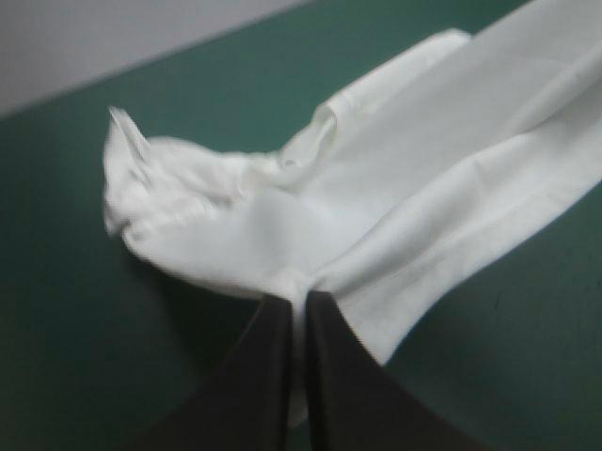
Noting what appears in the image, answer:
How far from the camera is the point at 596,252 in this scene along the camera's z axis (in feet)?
1.816

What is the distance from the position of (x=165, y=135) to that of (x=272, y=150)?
0.138m

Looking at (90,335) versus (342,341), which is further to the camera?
(90,335)

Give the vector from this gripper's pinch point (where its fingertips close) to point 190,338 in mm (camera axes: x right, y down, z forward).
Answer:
(-110, 107, 354)

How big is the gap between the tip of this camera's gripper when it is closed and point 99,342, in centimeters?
41.4

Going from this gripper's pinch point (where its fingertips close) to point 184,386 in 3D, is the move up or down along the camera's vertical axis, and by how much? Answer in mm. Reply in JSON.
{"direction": "down", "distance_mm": 146}

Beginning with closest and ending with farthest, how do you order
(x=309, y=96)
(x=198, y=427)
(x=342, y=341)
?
(x=198, y=427) → (x=342, y=341) → (x=309, y=96)

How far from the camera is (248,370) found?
0.080 meters

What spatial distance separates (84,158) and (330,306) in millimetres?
544

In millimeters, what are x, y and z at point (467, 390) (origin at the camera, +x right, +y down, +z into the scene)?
(169, 186, 464)

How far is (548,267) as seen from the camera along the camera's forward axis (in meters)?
0.540

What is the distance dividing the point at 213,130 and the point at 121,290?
0.231 metres

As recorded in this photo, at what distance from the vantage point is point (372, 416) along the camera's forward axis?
66 millimetres

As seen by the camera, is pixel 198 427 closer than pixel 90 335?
Yes

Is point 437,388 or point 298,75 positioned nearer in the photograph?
point 437,388

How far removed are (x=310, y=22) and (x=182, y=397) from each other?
21.89 inches

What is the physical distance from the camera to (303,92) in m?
0.647

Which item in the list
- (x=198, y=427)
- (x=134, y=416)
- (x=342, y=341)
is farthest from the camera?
(x=134, y=416)

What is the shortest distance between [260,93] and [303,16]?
174 mm

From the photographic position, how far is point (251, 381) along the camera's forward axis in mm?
76

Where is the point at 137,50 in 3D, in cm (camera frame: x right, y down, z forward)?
(-22.7, -21.7, 66.7)

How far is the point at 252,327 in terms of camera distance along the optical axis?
0.096 metres

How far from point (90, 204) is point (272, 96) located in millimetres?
271

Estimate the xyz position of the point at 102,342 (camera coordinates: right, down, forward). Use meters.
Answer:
(-0.194, 0.140, 0.467)

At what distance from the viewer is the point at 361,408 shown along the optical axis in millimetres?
69

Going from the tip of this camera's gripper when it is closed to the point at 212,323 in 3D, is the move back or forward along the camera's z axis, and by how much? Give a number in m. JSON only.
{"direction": "forward", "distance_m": 0.363}

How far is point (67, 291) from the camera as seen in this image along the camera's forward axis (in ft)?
1.610
